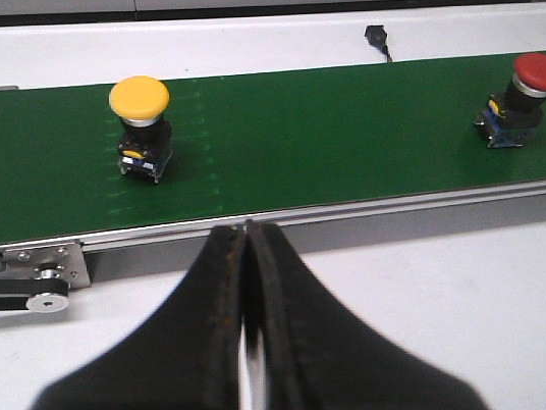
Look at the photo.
Operator: Determine the physical width of the yellow button at 138,98.
Robot: 4 cm
Operator: How far does the camera sit from the yellow button at 138,98?
Robot: 32 cm
Operator: closer to camera: the small black connector at 376,35 or the red button at 541,72?
Robot: The red button
